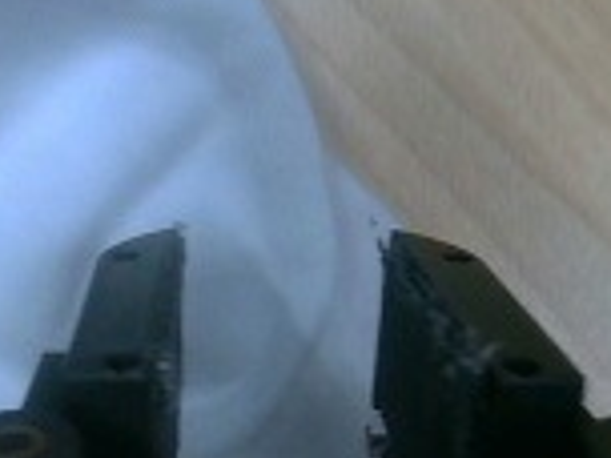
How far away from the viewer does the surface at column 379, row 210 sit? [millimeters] 139 millimeters
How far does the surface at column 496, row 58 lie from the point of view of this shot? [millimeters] 147 millimeters
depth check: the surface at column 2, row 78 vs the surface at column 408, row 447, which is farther the surface at column 2, row 78
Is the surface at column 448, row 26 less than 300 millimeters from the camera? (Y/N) Y
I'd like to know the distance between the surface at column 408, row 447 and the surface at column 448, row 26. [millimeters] 79 millimeters
